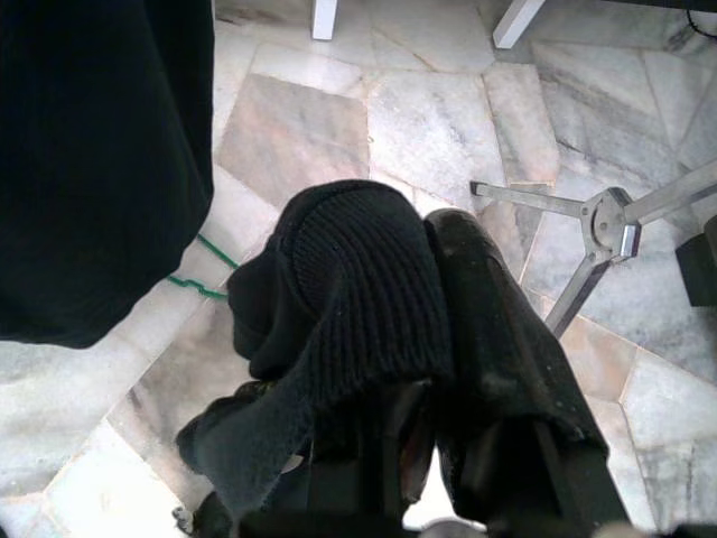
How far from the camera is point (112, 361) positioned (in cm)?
66.0

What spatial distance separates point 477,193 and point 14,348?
780mm

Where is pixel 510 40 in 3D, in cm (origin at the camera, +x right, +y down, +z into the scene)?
(32.0, -46.8, 96.3)

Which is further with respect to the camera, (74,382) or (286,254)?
(74,382)

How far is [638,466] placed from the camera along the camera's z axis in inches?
30.62

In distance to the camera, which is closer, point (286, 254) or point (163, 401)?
point (286, 254)

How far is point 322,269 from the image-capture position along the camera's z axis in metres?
0.070

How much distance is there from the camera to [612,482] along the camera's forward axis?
0.239 ft

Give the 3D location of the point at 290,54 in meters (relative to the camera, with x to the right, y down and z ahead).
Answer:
(-0.134, -0.403, 0.884)

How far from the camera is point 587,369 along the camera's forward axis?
814 mm

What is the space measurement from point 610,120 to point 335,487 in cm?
112.3

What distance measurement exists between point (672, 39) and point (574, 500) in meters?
1.383

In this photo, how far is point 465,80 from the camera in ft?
3.095

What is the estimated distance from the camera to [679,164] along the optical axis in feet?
3.250

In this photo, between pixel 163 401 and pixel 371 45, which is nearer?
pixel 163 401

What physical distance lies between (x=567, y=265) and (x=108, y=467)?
32.70 inches

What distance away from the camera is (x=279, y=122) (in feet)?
2.743
